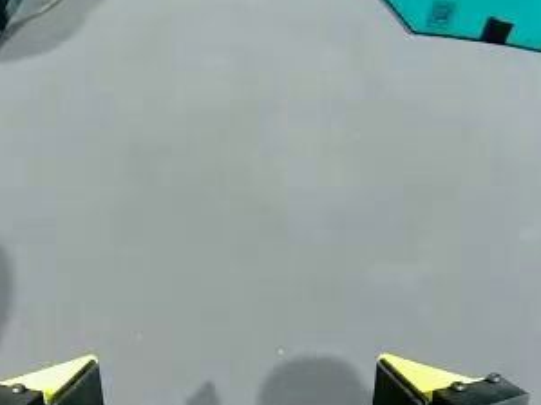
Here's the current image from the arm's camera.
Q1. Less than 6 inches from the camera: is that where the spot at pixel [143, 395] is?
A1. No

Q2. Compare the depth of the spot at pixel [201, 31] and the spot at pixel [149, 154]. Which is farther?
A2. spot at pixel [201, 31]

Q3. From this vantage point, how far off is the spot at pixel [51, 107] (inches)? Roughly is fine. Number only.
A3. 14

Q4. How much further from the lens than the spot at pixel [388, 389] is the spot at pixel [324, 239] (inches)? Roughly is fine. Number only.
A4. 8

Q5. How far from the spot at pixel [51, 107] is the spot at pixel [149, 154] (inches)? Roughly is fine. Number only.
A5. 6

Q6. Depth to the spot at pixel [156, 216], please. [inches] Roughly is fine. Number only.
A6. 12

